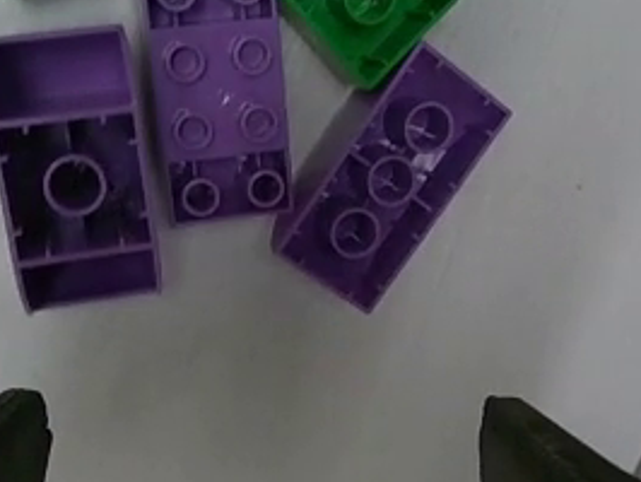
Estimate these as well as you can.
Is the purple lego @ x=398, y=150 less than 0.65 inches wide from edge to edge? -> Nope.
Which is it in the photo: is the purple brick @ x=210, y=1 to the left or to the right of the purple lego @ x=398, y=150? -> Left.
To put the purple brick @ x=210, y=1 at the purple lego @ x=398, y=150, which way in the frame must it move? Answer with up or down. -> Down.
